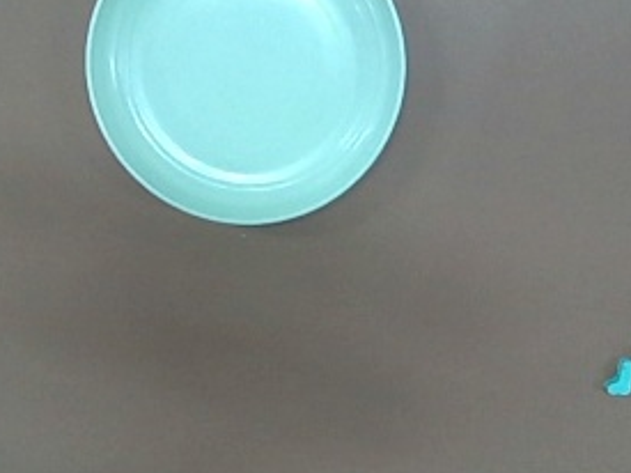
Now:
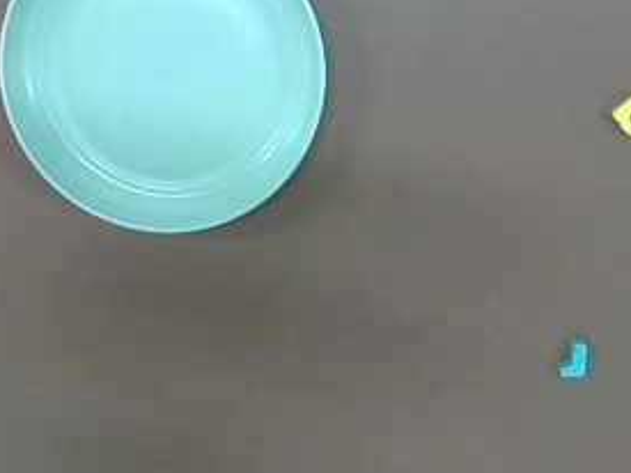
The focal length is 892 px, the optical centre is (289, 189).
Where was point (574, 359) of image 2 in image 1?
[621, 377]
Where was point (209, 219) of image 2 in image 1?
[277, 213]
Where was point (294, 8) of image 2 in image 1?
[379, 12]
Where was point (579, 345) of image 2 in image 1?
[627, 363]
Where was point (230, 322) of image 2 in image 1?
[286, 319]
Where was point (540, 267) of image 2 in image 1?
[594, 284]
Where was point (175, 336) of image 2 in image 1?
[230, 330]
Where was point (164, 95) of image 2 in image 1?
[242, 89]
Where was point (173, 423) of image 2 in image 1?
[219, 418]
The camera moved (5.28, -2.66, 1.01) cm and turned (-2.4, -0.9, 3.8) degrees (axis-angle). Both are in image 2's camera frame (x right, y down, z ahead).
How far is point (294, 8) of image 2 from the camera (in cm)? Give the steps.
Match in image 1: (379, 12)
Lens distortion: small
With the camera's turn undone = (379, 12) rotated by (2.4, 0.9, -3.8) degrees = (381, -34)
Shift in x = 381 - 294 = 87 px
Pixels from centre = 381 - 289 = 92 px
Depth = (focal length * move right - pixels from centre * move ahead) / shift = (892 * 5.28 - 92 * 1.01) / 87 = (4709.76 - 92.92) / 87 = 4616.84 / 87 = 53.1 cm
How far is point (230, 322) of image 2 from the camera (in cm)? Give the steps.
Match in image 1: (286, 319)
Lens distortion: small
With the camera's turn undone = (286, 319) rotated by (2.4, 0.9, -3.8) degrees = (307, 281)
Shift in x = 307 - 230 = 77 px
Pixels from centre = 307 - 289 = 18 px
Depth = (focal length * move right - pixels from centre * move ahead) / shift = (892 * 5.28 - 18 * 1.01) / 77 = (4709.76 - 18.18) / 77 = 4691.58 / 77 = 60.9 cm
